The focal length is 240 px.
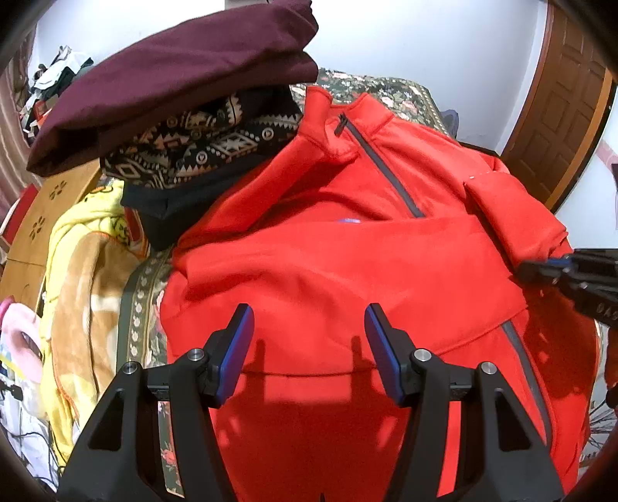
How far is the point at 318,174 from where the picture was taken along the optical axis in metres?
0.266

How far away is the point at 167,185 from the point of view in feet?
0.694

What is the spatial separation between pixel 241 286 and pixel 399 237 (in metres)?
0.157

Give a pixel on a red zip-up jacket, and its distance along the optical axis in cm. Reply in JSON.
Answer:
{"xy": [348, 251], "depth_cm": 21.7}

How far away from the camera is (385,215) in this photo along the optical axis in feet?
0.811

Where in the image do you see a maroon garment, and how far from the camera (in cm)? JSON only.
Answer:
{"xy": [174, 73], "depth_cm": 11.4}

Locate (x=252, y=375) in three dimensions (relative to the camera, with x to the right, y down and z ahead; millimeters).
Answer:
(-42, 91, 152)

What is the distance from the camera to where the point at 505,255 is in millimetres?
178

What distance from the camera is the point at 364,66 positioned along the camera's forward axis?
104.8 centimetres

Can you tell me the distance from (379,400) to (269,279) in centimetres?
13.0

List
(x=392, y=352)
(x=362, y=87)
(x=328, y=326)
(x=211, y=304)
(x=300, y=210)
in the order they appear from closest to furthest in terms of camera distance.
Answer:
(x=392, y=352) → (x=328, y=326) → (x=211, y=304) → (x=300, y=210) → (x=362, y=87)

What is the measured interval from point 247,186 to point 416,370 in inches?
8.22

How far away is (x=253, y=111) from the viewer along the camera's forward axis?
0.190 metres

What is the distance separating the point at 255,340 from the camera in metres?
0.168

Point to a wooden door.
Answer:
(560, 108)

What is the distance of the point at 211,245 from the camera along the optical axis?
0.237 meters

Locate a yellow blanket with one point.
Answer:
(85, 263)

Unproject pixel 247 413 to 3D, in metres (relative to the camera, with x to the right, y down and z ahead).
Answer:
(-0.043, 0.113, 0.132)

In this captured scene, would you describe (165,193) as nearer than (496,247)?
No

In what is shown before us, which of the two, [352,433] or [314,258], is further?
[314,258]

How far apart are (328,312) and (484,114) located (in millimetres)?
2063
